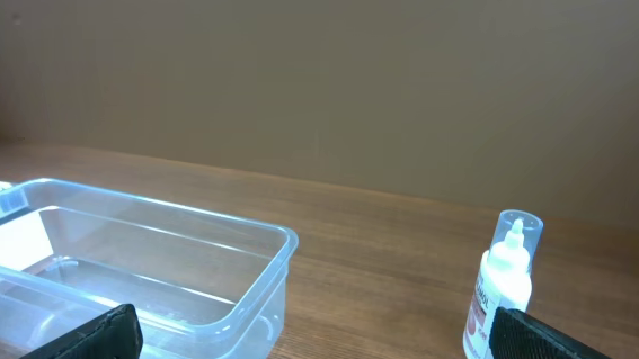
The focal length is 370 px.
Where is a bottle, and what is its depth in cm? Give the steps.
Position in the image: (503, 287)
Opposite edges: (474, 288), (528, 301)
Apparent size = sqrt((528 - 474)^2 + (301 - 288)^2) = 56 px
Actual size: about 4.2 cm
Depth = focal length * actual size / apparent size = 370 * 4.2 / 56 = 27.8 cm
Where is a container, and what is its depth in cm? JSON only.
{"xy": [82, 249], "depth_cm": 40.8}
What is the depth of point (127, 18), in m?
0.66
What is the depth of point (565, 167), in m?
0.54
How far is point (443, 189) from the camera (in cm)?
61.0
